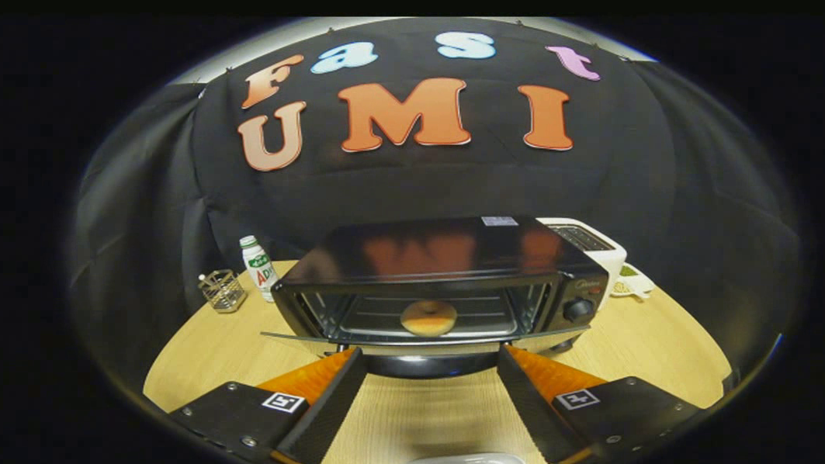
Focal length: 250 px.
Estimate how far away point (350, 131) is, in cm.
64.4
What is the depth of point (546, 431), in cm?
6.8
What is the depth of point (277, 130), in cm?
62.7
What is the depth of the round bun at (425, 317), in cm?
33.8
